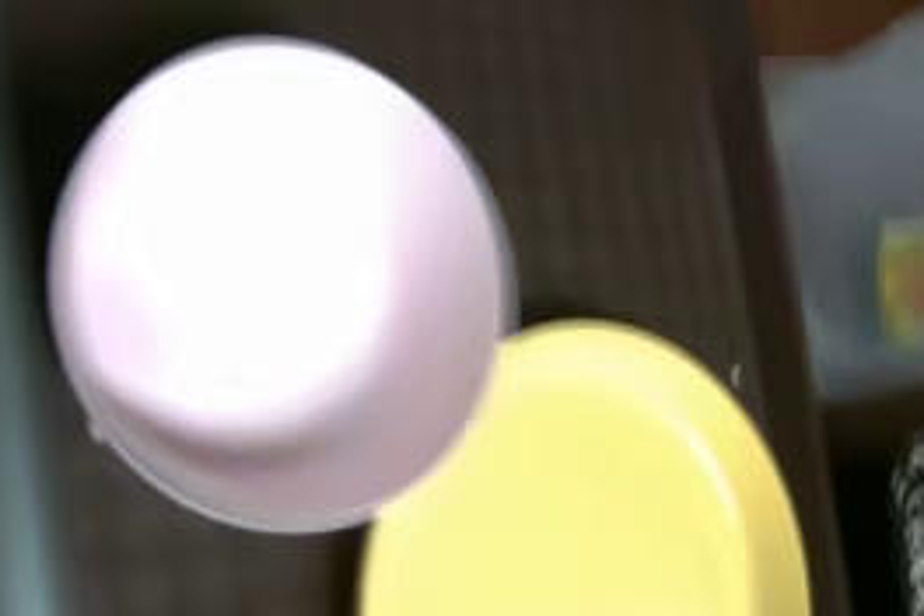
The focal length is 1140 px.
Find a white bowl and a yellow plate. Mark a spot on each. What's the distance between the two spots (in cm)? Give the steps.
White bowl: at (274, 257), depth ≈ 32.5 cm
Yellow plate: at (586, 568), depth ≈ 37.7 cm
Difference across the image ≈ 13.5 cm
Depth difference = 37.7 - 32.5 = 5.2 cm
Total distance = sqrt(difference across the image^2 + depth difference^2) = sqrt(13.5^2 + 5.2^2) = 14.5 cm
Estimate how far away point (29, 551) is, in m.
0.19
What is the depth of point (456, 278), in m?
0.34
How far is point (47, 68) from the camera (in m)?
0.30
